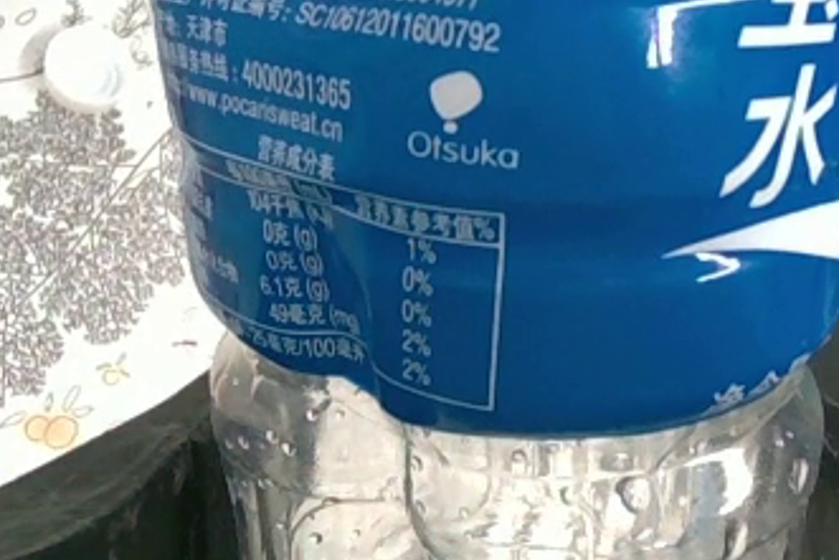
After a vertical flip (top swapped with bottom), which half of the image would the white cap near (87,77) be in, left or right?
left
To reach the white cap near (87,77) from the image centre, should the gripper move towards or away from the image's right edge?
away from
